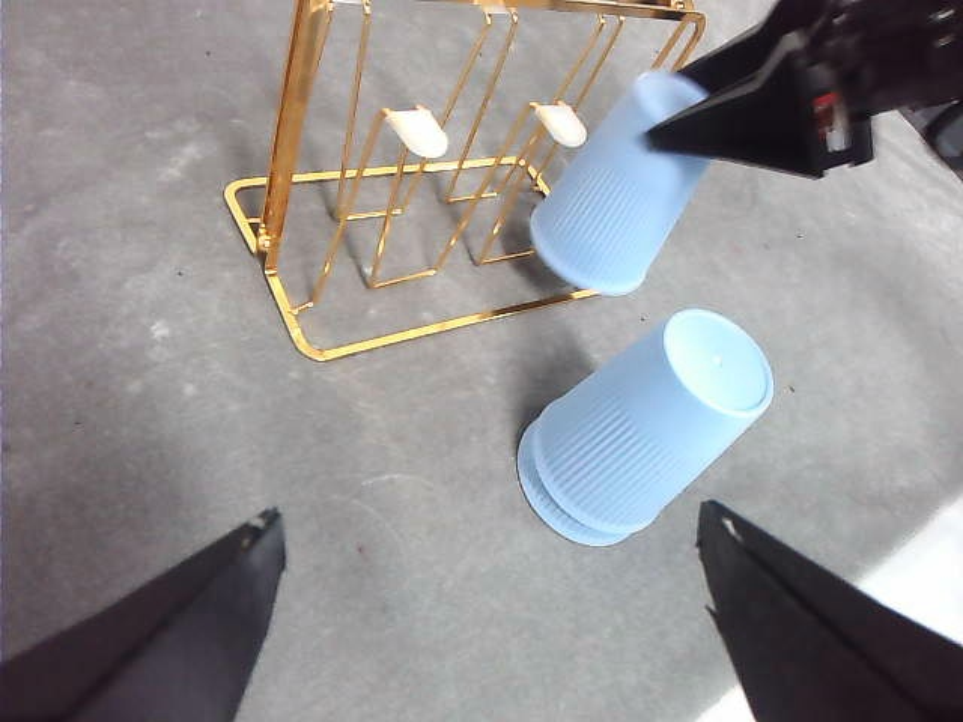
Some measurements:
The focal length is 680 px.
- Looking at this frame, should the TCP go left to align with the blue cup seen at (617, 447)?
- No.
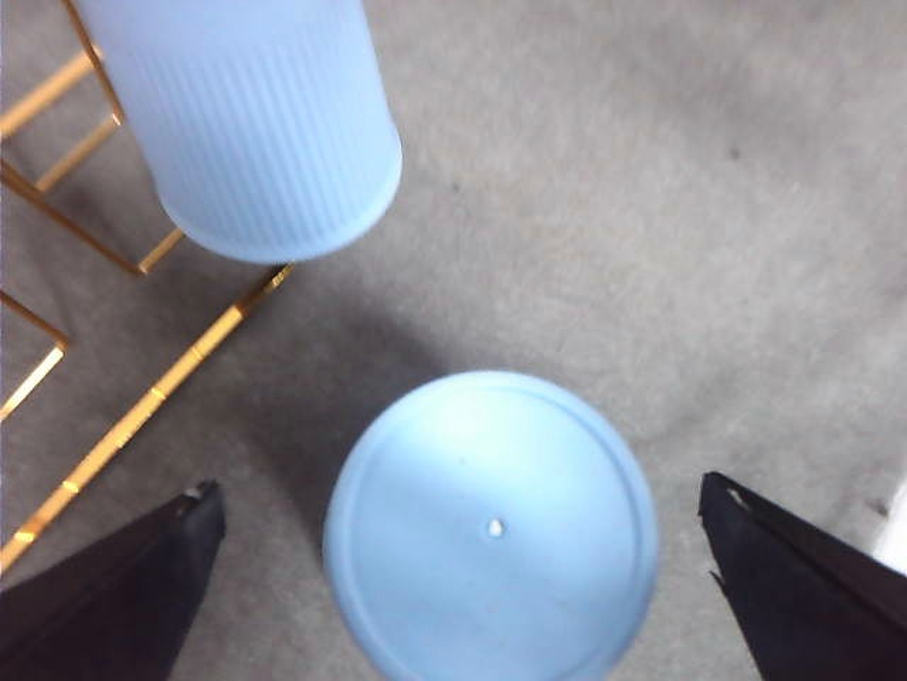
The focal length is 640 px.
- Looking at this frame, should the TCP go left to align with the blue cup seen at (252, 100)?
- Yes.
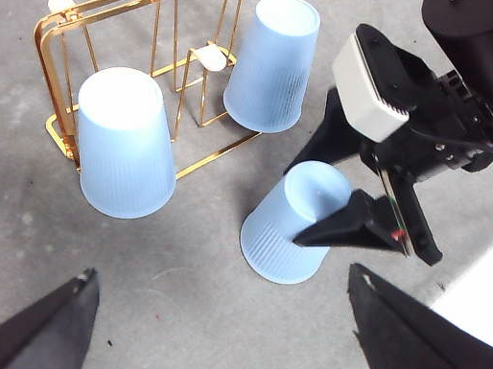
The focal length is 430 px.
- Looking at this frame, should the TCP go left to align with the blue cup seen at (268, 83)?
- No.
